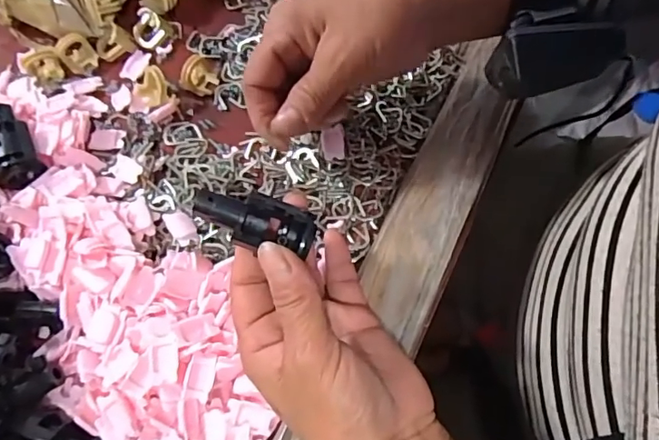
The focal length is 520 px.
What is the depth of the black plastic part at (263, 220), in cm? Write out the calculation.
Opposite edges: (192, 205), (316, 235)
Physical size ≈ 5.7 cm
Size in the image = √((316 − 192)² + (235 − 205)²) = 128 px
Depth = focal length × physical size ÷ size in the image = 520 × 5.7 ÷ 128 = 23.2 cm
